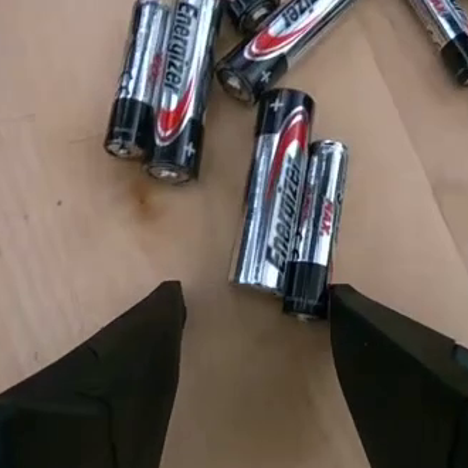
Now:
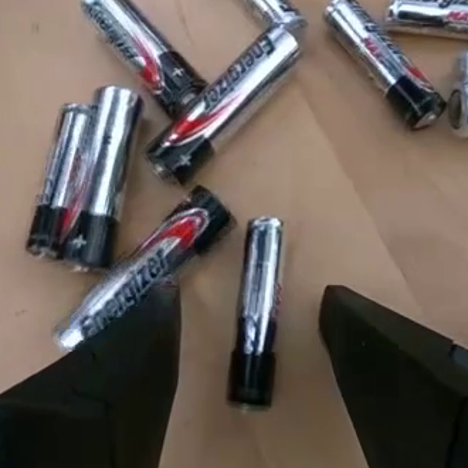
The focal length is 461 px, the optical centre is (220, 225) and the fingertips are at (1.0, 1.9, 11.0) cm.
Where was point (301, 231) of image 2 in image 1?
[354, 162]
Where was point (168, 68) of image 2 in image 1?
out of view
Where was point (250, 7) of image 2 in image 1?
out of view
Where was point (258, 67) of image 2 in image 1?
out of view
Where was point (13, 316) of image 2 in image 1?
[55, 206]
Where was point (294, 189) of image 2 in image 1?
[351, 119]
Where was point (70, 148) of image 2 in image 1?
[149, 43]
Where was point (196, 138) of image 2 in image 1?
[276, 55]
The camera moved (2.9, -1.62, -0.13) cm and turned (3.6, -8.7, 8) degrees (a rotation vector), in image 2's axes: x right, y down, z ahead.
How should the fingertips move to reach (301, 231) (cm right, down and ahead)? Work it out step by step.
In image 1: (354, 162)
Lens distortion: small
Corrected for the turn = (354, 162) rotated by (-3.6, 8.7, -8) degrees = (424, 165)
Shift in x = 424 - 301 = 123 px
Pixels from centre = 424 - 220 = 204 px
Depth = (focal length * move right - pixels from centre * move ahead) / shift = (461 * 2.9 - 204 * (-0.13)) / 123 = (1336.9 - (-26.52)) / 123 = 1363.42 / 123 = 11.1 cm
Right of the camera = (x - centre x) * depth / focal length = (301 - 220) * 11.1 / 461 = 2.0 cm
Down from the camera = (y - centre y) * depth / focal length = (231 - 225) * 11.1 / 461 = 0.1 cm
From the fingertips = (right, down, depth) - fingertips = (2.0, 0.1, 11.1) - (1.0, 1.9, 11.0) = (1.0, -1.8, 0.1) cm
Between the fingers? maybe
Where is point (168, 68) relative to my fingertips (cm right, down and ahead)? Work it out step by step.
In image 1: out of view, so can't triangulate
Depth: about 12.4 cm
Right of the camera = (x - centre x) * depth / focal length = (168 - 220) * 12.4 / 461 = -1.4 cm
Down from the camera = (y - centre y) * depth / focal length = (68 - 225) * 12.4 / 461 = -4.2 cm
From the fingertips = (right, down, depth) - fingertips = (-1.4, -4.2, 12.4) - (1.0, 1.9, 11.0) = (-2.4, -6.1, 1.4) cm
Between the fingers? no
